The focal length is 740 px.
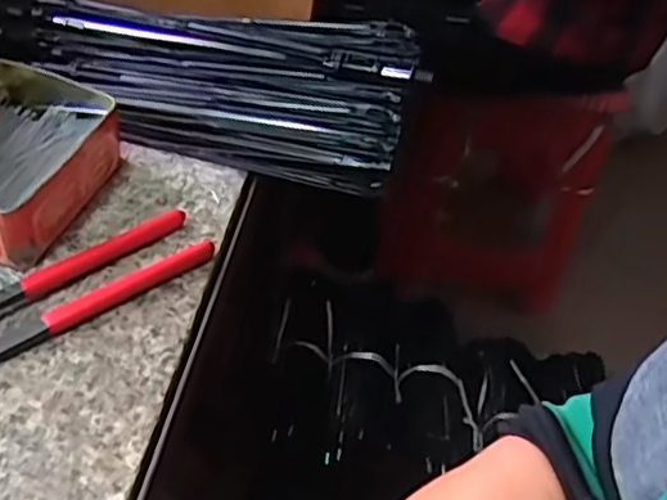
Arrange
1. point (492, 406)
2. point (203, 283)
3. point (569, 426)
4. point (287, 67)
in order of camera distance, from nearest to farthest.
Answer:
point (569, 426), point (203, 283), point (287, 67), point (492, 406)

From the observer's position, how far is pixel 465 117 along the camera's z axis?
1.160 m

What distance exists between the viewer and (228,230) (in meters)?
0.464

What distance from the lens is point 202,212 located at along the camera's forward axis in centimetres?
46.6

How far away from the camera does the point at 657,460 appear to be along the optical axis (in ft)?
0.942

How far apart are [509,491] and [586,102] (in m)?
0.964

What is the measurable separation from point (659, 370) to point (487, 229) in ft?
3.850

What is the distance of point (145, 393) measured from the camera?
0.379 m

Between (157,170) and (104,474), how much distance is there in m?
0.213

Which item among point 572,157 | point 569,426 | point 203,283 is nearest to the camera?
point 569,426

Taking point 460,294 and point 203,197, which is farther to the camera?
point 460,294

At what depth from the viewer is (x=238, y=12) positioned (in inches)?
24.02

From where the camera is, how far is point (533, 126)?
1204 millimetres

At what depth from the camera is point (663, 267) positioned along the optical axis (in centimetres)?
185.2

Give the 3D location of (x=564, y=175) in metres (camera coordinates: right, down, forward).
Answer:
(0.408, -0.132, 1.334)

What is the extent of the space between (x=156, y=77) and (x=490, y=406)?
80.9 cm

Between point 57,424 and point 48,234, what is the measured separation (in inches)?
4.55

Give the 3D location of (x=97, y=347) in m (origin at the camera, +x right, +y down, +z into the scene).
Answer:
(-0.127, 0.053, 0.391)

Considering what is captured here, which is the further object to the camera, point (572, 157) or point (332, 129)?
point (572, 157)

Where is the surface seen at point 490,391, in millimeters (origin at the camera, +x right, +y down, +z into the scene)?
(241, 218, 1162)

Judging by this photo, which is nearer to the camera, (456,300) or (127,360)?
(127,360)

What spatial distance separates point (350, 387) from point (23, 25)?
2.225ft

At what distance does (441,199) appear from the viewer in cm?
136.6
